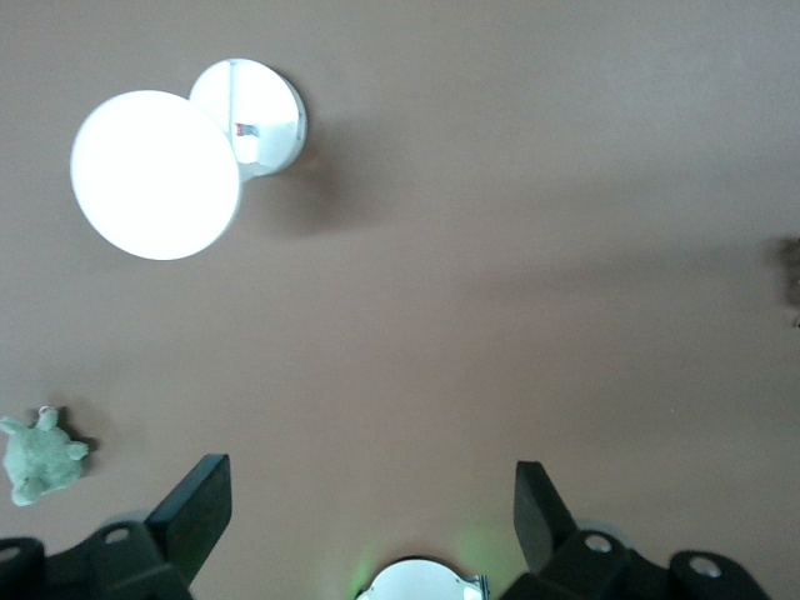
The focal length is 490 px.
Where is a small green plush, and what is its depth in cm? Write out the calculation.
Pixel: (40, 455)
Endpoints: (36, 415), (55, 491)
Span in pixels = √((55 - 36)² + (491 - 415)²) = 78 px
Real span ≈ 10.4 cm
Depth = focal length × real span / span in pixels = 490 × 10.4 / 78 = 65.3 cm
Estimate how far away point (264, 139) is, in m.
0.515
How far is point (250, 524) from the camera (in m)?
0.699
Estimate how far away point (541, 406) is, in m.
0.631
